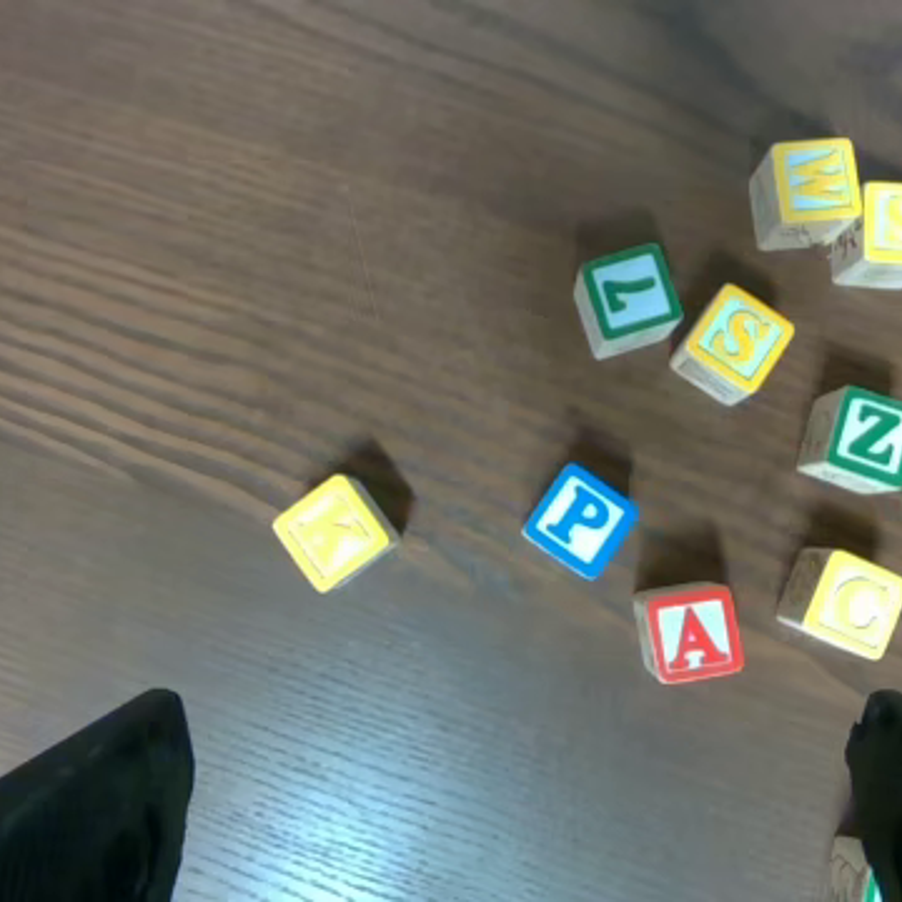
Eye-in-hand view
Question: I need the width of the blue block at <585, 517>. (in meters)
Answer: roughly 0.031 m

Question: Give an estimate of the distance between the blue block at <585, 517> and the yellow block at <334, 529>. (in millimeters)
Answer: roughly 86 mm

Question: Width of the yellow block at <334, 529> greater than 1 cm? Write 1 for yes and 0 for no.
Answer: 1

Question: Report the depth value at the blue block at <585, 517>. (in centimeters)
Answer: roughly 28.0 cm

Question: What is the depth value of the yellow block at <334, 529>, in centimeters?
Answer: roughly 27.8 cm

